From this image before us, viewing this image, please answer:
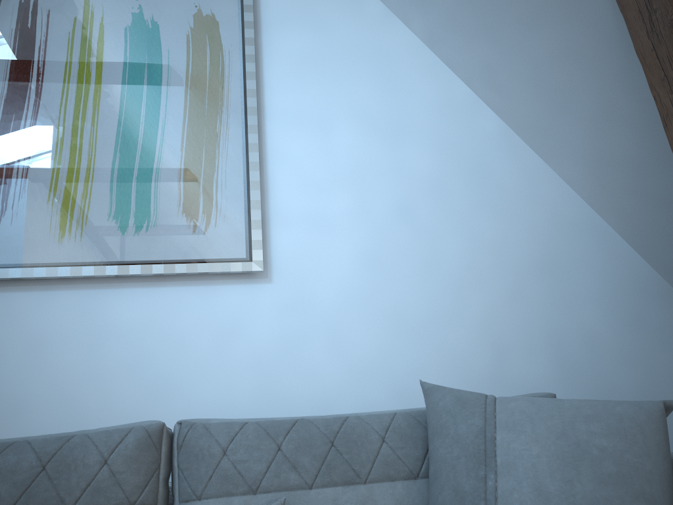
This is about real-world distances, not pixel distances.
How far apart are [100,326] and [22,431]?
37 cm

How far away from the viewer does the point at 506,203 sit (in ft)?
7.36

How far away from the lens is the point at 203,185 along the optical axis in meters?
2.02

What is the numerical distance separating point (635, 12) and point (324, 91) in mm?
1085

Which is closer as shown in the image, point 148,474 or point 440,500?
point 440,500

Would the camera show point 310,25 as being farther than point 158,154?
Yes

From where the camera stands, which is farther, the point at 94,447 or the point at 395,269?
the point at 395,269

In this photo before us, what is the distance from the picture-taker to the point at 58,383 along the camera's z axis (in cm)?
181

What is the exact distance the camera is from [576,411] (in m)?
1.15

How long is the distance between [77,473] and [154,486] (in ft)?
0.51

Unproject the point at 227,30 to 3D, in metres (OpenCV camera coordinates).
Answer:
(-0.41, -0.84, 2.19)

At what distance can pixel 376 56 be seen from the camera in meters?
2.32

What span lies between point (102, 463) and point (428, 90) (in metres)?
1.77

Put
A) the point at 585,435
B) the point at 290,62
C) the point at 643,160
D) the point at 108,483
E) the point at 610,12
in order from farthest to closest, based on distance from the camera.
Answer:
the point at 290,62, the point at 643,160, the point at 610,12, the point at 108,483, the point at 585,435

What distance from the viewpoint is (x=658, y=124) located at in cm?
182

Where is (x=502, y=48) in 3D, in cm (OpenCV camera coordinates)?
(59, -73, 208)

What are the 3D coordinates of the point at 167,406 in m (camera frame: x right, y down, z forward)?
(-0.54, 0.49, 1.84)

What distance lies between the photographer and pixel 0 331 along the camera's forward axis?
182 centimetres

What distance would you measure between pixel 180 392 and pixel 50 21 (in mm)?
1392

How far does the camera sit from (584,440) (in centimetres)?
109

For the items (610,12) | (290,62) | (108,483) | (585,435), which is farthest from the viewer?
(290,62)

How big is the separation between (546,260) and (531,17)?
34.2 inches

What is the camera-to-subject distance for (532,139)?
2285mm
